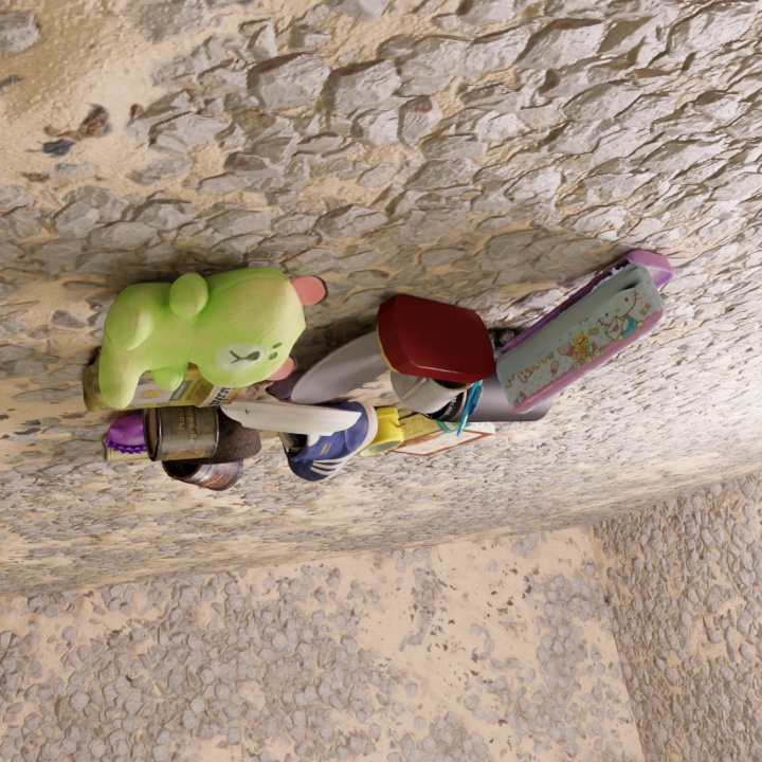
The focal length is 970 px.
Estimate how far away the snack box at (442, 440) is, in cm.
158.5
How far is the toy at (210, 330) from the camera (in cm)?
89.1
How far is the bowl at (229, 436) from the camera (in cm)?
128.9
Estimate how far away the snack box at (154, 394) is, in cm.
108.8
